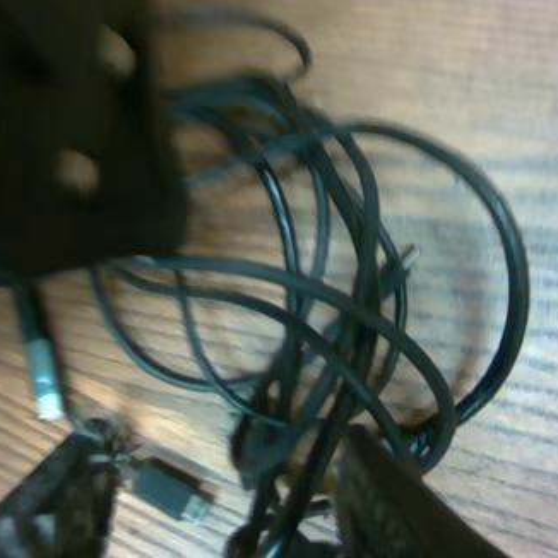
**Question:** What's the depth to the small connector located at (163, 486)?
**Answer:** Its depth is about 18.7 cm.

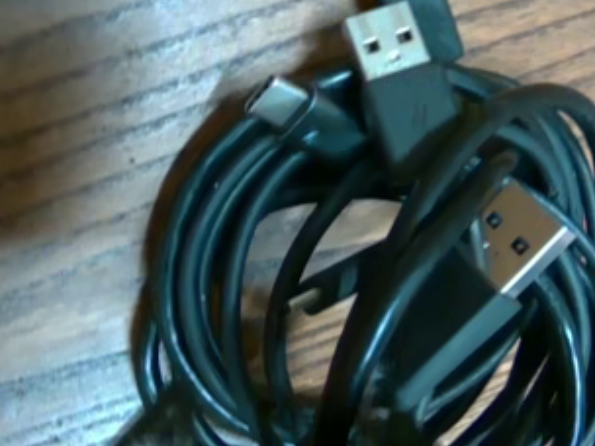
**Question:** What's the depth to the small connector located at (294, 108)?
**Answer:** Its depth is about 11.6 cm.

